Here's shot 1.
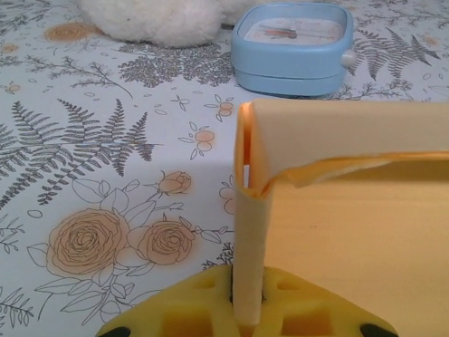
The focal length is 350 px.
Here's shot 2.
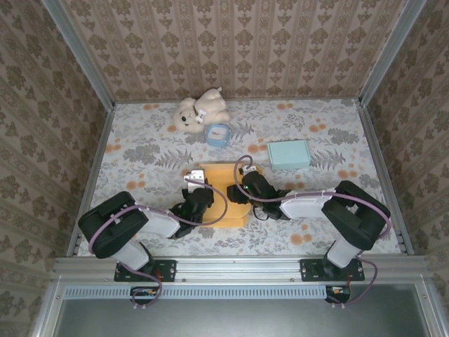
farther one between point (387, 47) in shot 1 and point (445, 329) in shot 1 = Point (387, 47) in shot 1
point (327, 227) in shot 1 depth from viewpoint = 108 mm
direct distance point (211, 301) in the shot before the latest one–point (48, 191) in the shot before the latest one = 167 mm
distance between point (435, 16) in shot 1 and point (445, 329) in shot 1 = 386 mm
